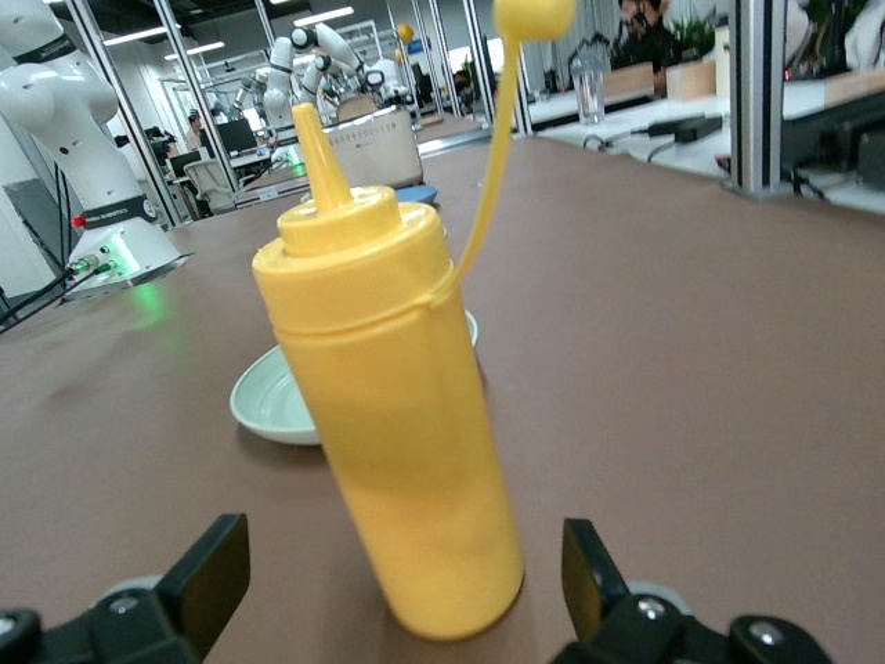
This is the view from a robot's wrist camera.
Report the yellow squeeze bottle seen at (394, 414)'s offset above or below the gripper's aim line in the gripper's frame.
3.5 centimetres up in the wrist view.
How far sideways must you move the gripper to be aligned with the yellow squeeze bottle seen at (394, 414)?
Probably 0.5 centimetres left.
Project the fingertip-to-yellow squeeze bottle seen at (394, 414) vector onto the approach axis: how long is it?
The yellow squeeze bottle seen at (394, 414): 0.6 centimetres.
